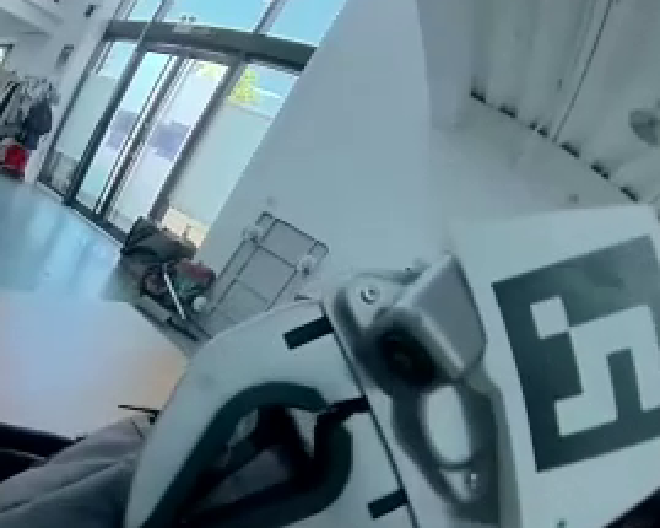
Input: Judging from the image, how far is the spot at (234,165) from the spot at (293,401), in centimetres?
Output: 407.9 cm
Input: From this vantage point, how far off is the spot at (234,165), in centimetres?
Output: 394.3 cm
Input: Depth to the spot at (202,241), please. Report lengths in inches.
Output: 136.8 in
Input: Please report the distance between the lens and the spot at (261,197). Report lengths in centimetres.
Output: 342.6 cm
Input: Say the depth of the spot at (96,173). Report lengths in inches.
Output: 172.7 in
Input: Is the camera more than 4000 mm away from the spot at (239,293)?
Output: no
